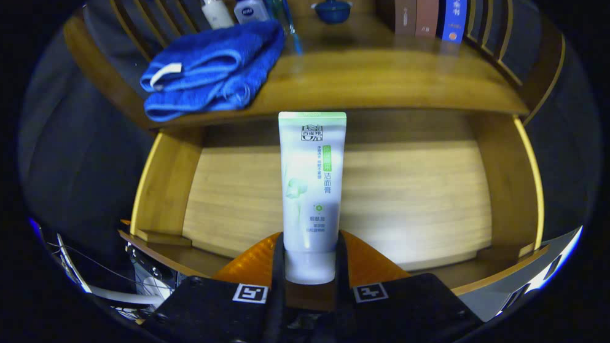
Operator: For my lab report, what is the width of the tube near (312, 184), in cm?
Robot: Roughly 3 cm.
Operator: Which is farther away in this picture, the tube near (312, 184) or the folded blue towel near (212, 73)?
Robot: The folded blue towel.
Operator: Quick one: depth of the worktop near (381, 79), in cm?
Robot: Roughly 19 cm.
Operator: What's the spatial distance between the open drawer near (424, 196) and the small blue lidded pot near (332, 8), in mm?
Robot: Roughly 355 mm.
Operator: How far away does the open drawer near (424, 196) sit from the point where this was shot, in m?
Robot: Roughly 0.23 m.
